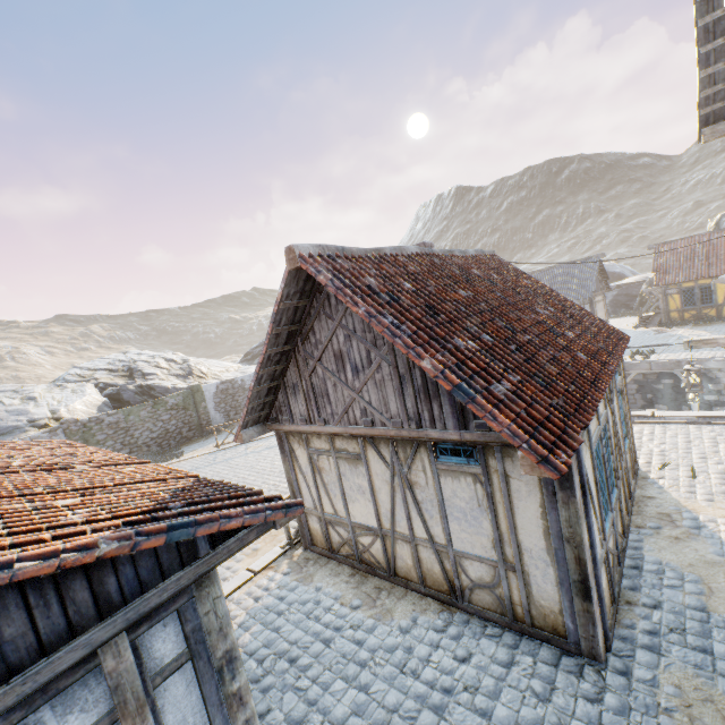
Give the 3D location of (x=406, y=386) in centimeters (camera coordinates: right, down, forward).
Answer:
(63, 35, 524)

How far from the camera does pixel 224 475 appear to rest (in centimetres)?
1452

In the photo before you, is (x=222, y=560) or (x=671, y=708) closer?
(x=222, y=560)

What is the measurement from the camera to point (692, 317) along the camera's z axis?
24.7m

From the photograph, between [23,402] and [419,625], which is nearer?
[419,625]

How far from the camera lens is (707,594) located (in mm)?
5172

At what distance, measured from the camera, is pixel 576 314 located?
29.0 feet

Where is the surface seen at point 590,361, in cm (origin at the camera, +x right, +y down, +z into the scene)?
(403, -1, 641)

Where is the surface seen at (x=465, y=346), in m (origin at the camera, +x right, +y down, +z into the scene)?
(1.37, -0.22, 4.85)

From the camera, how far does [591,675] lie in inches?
175

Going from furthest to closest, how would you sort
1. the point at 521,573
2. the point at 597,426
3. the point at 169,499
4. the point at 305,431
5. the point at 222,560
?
the point at 305,431 → the point at 597,426 → the point at 521,573 → the point at 169,499 → the point at 222,560

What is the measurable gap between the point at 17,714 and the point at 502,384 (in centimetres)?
481

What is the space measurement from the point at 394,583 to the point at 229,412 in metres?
19.7

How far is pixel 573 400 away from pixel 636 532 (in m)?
3.86

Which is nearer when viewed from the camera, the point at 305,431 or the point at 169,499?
the point at 169,499

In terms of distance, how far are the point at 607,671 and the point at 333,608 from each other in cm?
406

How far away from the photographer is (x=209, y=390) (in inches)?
909

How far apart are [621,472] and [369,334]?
18.0 feet

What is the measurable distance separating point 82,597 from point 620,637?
20.4ft

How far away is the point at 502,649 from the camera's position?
16.4 feet

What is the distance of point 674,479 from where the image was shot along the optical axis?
796 cm

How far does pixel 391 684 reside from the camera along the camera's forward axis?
4.86 metres

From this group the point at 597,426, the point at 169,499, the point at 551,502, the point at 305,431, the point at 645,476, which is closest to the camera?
the point at 169,499
